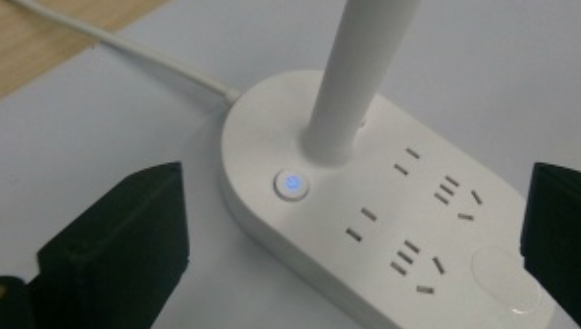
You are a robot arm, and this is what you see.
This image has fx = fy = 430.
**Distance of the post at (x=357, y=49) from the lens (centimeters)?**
14.1 cm

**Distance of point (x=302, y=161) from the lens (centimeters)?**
20.3 cm

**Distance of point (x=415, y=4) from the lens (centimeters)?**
12.4 cm

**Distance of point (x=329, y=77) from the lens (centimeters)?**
15.9 cm

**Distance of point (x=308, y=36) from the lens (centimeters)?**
28.7 cm

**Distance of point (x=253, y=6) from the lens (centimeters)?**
29.2 cm

